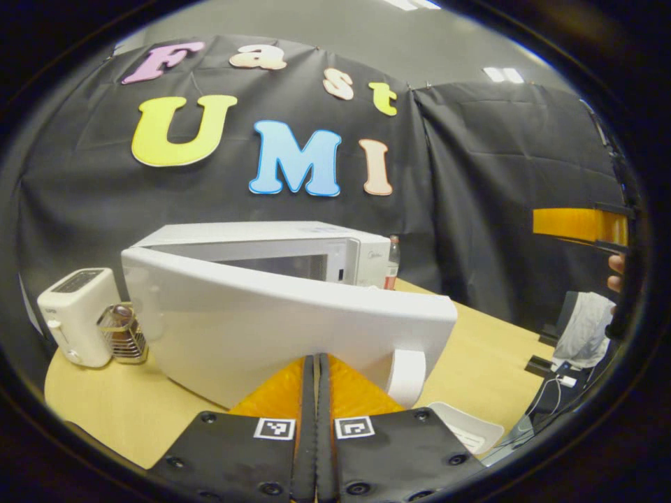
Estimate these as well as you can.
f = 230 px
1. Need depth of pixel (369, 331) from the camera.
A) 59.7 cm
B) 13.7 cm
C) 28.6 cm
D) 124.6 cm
B
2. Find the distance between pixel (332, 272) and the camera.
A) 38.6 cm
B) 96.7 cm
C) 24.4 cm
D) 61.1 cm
A
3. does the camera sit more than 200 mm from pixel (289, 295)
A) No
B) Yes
A
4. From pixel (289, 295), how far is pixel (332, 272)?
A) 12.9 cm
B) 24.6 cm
B
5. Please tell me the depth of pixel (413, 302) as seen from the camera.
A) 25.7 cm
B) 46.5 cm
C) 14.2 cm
C
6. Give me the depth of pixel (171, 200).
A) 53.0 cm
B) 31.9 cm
A
